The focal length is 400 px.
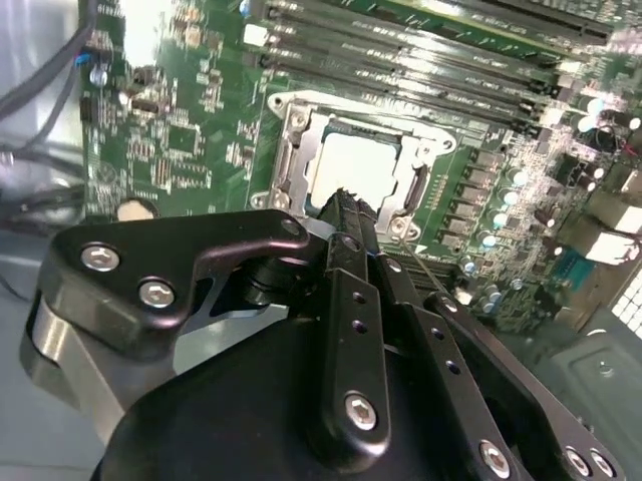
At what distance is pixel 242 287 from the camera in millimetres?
107

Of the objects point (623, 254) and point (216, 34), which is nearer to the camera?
point (216, 34)

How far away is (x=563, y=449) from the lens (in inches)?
3.06

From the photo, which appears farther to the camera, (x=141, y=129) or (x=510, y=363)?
(x=141, y=129)

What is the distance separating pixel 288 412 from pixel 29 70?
9.07 inches

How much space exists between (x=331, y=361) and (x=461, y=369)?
0.033 meters

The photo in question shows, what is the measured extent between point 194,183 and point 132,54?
6.9 centimetres

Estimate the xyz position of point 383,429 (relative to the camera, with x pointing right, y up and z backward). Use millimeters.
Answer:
(10, -30, -61)

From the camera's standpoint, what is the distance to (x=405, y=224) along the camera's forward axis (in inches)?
9.20

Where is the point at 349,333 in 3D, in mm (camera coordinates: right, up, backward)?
(6, -19, -78)

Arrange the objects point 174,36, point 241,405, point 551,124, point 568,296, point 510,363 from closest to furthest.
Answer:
point 241,405 → point 510,363 → point 174,36 → point 551,124 → point 568,296

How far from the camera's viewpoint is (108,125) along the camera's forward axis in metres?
0.205

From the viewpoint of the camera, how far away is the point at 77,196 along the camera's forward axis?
0.763ft

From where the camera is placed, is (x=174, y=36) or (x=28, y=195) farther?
(x=28, y=195)

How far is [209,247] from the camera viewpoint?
8.6 centimetres

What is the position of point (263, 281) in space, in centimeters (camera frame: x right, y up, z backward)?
(-1.5, -1.1, -10.7)

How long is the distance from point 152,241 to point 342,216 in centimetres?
7.5

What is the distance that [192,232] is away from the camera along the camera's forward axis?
88mm

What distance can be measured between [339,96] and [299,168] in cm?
4.2

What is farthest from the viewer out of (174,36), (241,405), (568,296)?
(568,296)

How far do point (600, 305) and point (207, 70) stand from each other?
0.257m

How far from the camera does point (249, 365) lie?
70 millimetres

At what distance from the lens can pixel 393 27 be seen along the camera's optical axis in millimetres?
185
